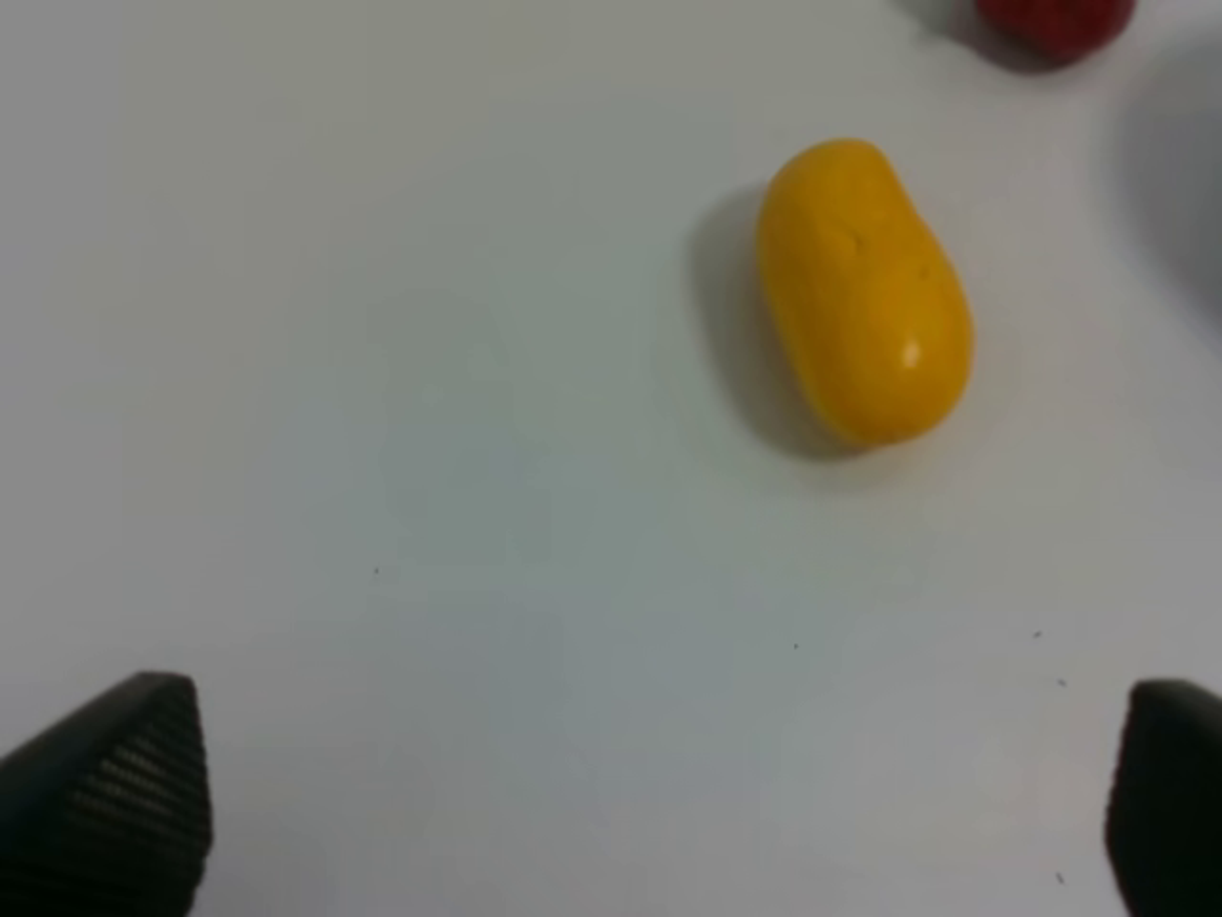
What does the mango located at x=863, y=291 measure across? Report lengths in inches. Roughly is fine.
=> 2 inches.
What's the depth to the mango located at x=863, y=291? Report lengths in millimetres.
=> 359 millimetres.
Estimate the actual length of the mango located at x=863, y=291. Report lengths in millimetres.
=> 102 millimetres.
